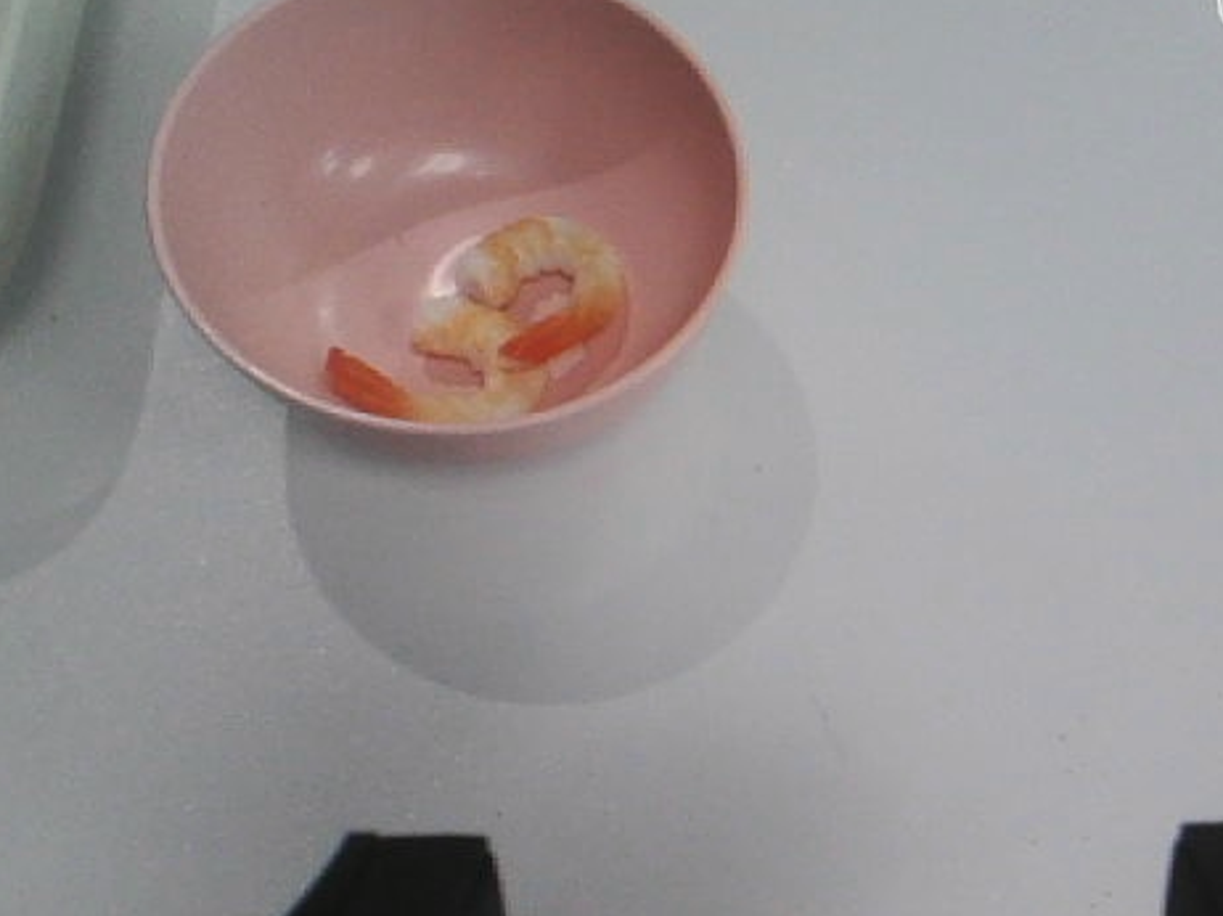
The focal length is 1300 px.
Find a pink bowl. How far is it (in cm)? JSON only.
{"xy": [395, 112], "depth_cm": 34.3}
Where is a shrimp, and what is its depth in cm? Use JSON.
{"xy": [530, 247], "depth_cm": 35.1}
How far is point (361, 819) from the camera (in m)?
0.30
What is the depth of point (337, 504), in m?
0.33
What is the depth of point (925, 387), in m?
0.37
